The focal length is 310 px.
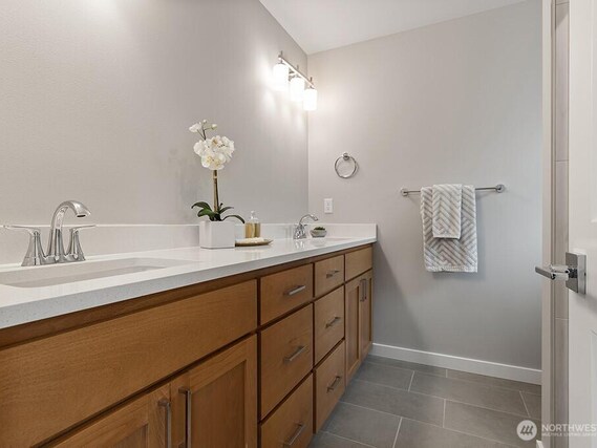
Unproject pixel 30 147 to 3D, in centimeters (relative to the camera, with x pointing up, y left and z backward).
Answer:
(21, 75, -85)

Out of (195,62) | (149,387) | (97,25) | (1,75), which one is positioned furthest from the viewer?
(195,62)

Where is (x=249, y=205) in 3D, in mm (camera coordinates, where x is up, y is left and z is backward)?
(109, 289, -1813)

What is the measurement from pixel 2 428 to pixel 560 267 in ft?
3.08

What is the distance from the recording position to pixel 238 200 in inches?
67.8

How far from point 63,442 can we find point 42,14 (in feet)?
3.58

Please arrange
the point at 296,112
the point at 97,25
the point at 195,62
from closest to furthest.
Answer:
the point at 97,25
the point at 195,62
the point at 296,112

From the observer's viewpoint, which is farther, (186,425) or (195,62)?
(195,62)

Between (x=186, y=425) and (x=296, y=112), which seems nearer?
(x=186, y=425)

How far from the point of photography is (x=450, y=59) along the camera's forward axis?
2138 mm

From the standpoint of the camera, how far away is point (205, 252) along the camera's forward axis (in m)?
1.18

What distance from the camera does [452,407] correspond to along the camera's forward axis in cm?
167

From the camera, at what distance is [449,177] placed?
212 centimetres

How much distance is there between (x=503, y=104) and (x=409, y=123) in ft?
1.77

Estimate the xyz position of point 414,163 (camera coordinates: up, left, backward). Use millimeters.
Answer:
(421, -802, -2218)

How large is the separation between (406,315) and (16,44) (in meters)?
2.37

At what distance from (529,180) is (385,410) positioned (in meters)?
1.56

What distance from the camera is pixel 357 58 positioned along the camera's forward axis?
2.39m

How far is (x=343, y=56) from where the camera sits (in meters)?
2.43

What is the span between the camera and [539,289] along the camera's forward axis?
1.95 meters

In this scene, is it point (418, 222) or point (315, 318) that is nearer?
point (315, 318)

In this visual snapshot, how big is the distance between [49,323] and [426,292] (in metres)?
2.17

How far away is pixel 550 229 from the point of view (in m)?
1.13
